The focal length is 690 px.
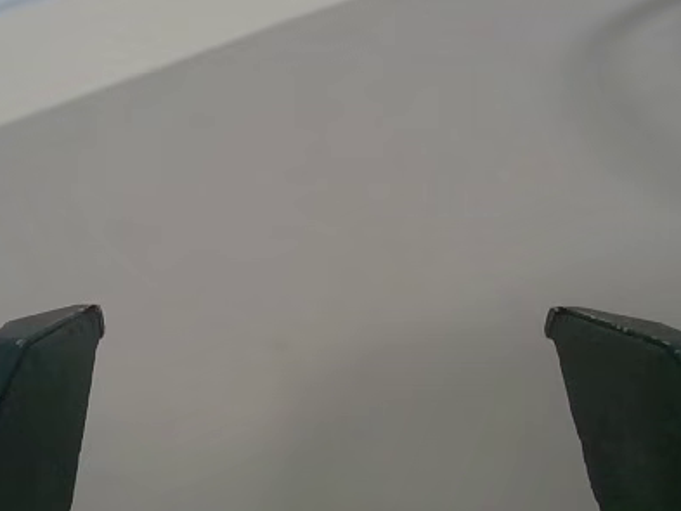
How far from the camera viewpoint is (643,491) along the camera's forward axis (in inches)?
3.20

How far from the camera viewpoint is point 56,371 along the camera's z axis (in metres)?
0.079

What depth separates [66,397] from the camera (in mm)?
82

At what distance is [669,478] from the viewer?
0.077m
